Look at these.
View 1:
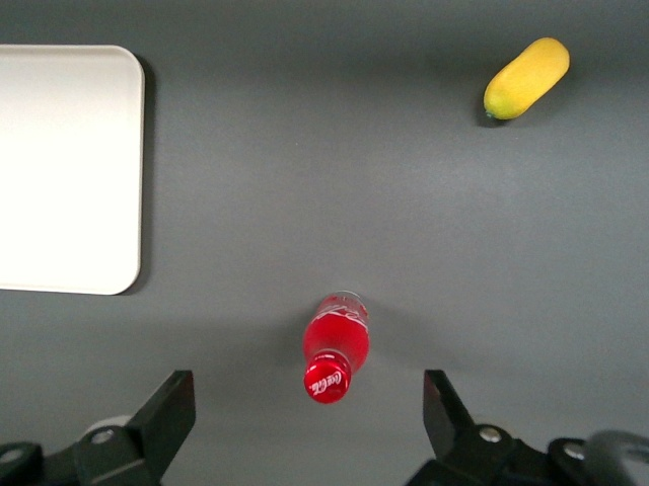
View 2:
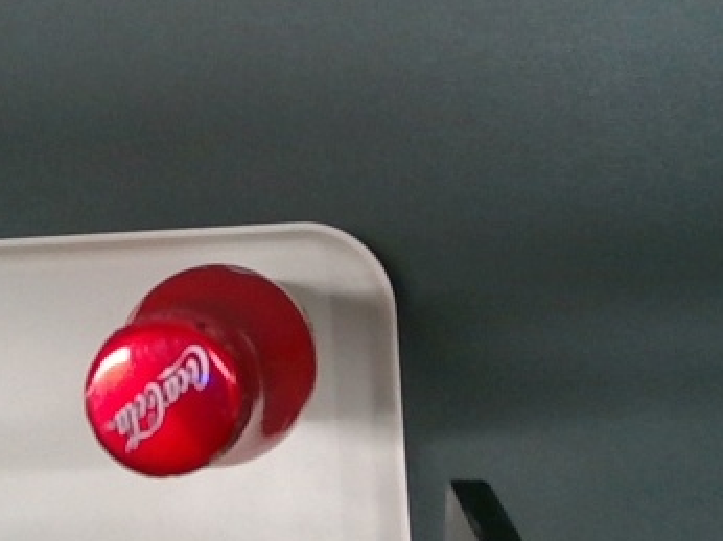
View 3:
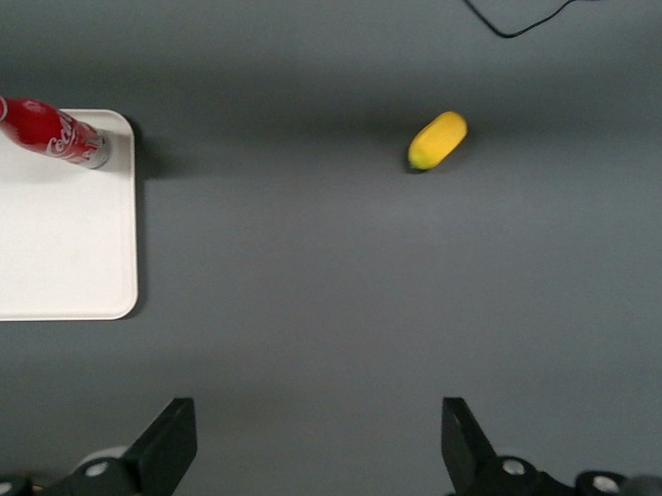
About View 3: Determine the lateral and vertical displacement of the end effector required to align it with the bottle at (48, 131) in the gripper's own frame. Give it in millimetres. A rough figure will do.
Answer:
287 mm to the left; 150 mm up
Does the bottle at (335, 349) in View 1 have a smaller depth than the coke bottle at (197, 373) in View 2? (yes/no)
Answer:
No
